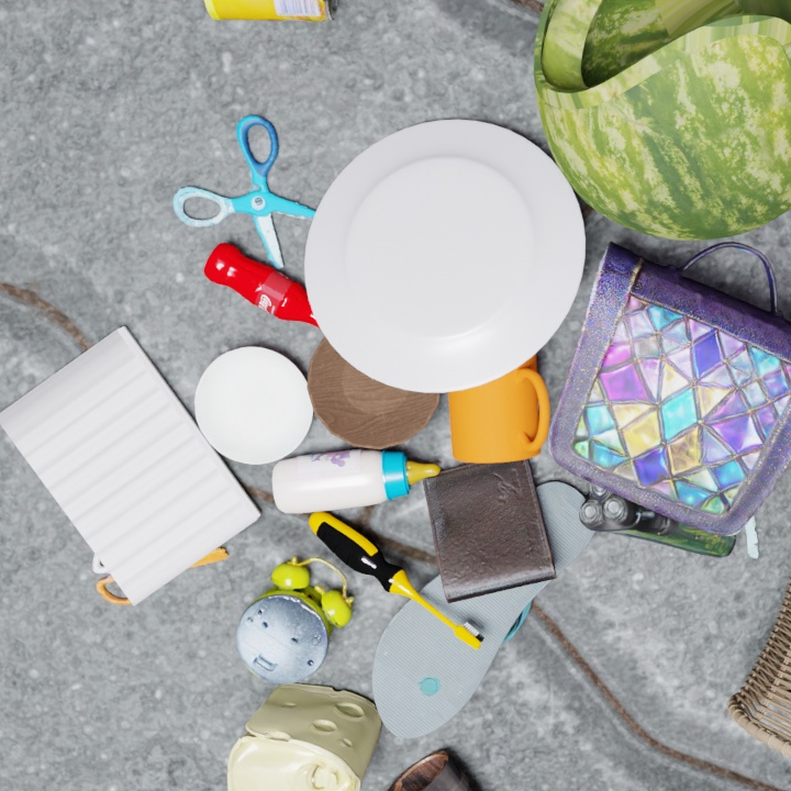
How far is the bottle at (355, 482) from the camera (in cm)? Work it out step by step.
Edges: (272, 488), (440, 468)
True span parallel to the image plane ≈ 15.0 cm
Span in pixels = √((440 − 272)² + (488 − 468)²) = 169 px
Focal length ≈ 1010 px
Depth = focal length × true span / span in pixels = 1010 × 15.0 / 169 = 89.6 cm
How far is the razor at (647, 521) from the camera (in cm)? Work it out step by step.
Edges: (582, 505), (728, 555)
True span parallel to the image plane ≈ 13.7 cm
Span in pixels = √((728 − 582)² + (555 − 505)²) = 154 px
Depth = focal length × true span / span in pixels = 1010 × 13.7 / 154 = 89.9 cm
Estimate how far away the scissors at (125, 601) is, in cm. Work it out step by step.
Edges: (95, 588), (228, 555)
True span parallel to the image plane ≈ 12.6 cm
Span in pixels = √((228 − 95)² + (588 − 555)²) = 137 px
Depth = focal length × true span / span in pixels = 1010 × 12.6 / 137 = 92.9 cm
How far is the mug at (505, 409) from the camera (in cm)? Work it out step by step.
Edges: (529, 360), (529, 459)
True span parallel to the image plane ≈ 8.5 cm
Span in pixels = 459 − 360 = 99 px
Depth = focal length × true span / span in pixels = 1010 × 8.5 / 99 = 86.7 cm
